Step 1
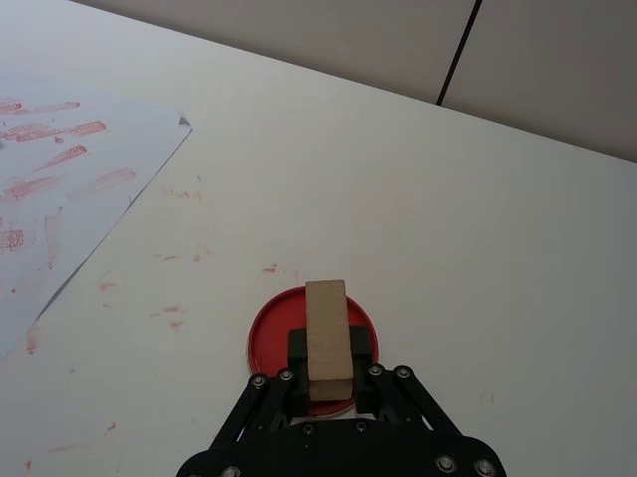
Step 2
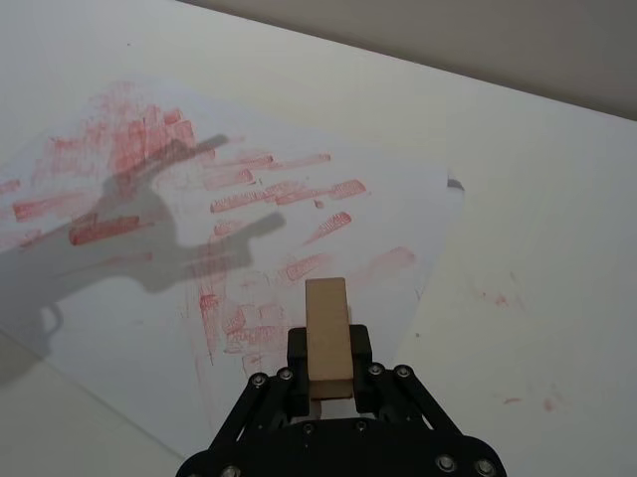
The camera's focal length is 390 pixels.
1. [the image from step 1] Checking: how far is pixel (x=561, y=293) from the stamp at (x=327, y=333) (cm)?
About 16.4 cm.
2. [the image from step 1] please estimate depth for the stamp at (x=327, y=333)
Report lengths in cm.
About 16.3 cm.
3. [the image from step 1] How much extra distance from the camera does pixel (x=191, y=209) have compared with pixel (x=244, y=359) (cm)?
About 5.2 cm.
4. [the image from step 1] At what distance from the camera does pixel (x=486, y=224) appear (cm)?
About 26.1 cm.
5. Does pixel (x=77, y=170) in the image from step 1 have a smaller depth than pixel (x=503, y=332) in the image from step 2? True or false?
False.
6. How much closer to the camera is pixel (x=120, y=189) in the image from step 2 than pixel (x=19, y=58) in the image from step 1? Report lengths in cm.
5.7 cm.
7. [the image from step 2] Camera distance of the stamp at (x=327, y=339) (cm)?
About 15.9 cm.
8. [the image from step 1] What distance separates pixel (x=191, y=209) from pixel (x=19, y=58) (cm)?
About 22.3 cm.
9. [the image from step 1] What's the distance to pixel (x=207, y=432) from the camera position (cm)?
About 17.7 cm.
